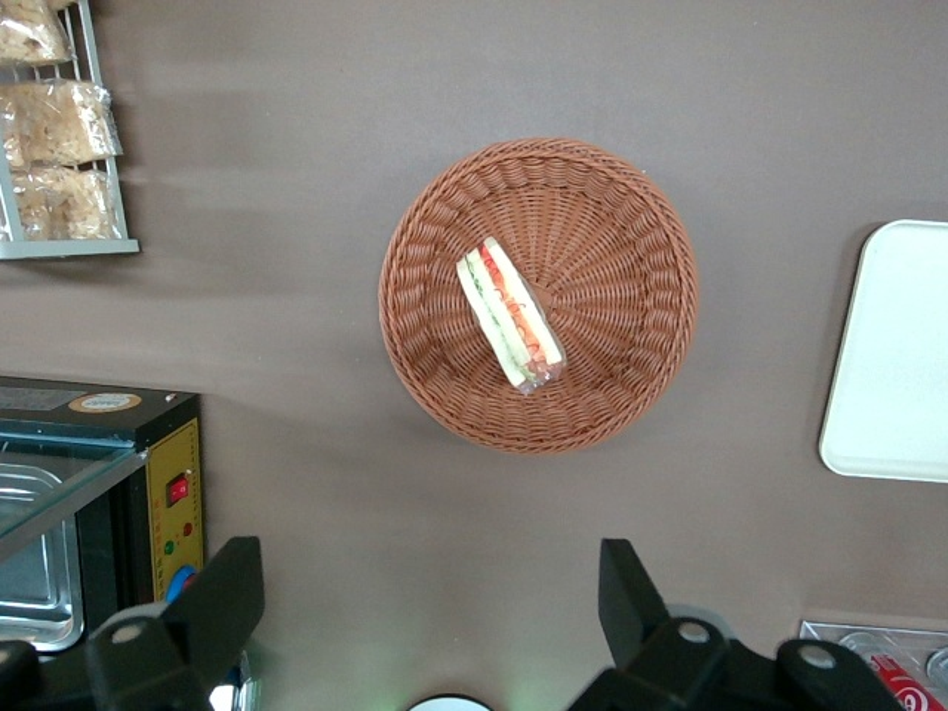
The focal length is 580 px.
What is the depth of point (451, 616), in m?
0.678
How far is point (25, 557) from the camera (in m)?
0.555
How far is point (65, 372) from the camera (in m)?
0.623
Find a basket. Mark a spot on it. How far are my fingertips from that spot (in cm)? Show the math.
Where the fingertips would meet: at (435, 547), depth ≈ 16.3 cm
Basket: at (622, 268), depth ≈ 56.1 cm
Ahead = object depth - fingertip depth = 56.1 - 16.3 = 39.8 cm
Right of the fingertips ≈ 15.4 cm
Down from the fingertips ≈ -14.5 cm
Total distance = √(ahead² + right² + down²) = √(39.8² + 15.4² + (-14.5)²) = 45.1 cm
